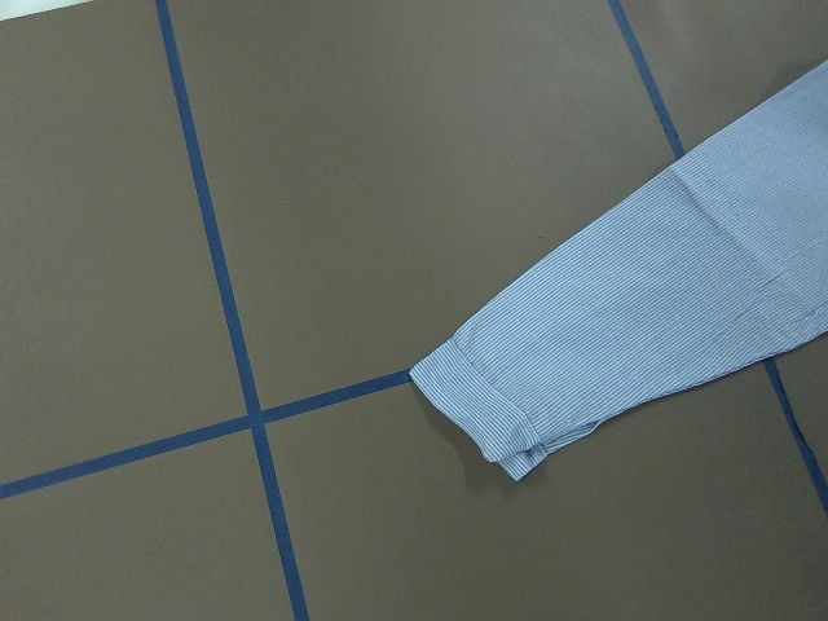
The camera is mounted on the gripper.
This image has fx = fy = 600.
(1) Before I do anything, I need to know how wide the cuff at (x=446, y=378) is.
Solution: 0.039 m
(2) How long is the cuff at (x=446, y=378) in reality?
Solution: 0.113 m
